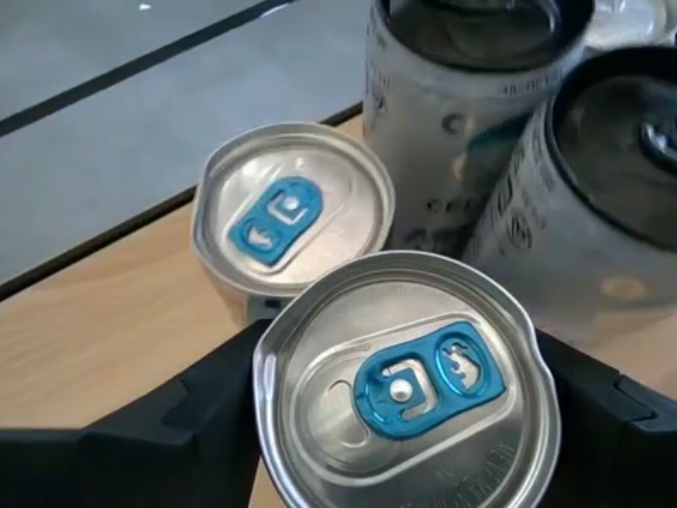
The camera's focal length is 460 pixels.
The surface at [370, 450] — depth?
7.5 centimeters
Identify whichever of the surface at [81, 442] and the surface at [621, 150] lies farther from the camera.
The surface at [621, 150]
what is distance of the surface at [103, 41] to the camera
132.0 centimeters
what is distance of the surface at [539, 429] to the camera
7.3 centimeters
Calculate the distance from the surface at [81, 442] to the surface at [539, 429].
6.6 centimeters
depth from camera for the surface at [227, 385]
7.1 centimeters
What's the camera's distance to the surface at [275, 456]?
7.4 centimeters
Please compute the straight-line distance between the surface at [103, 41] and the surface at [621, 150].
155.5 centimeters
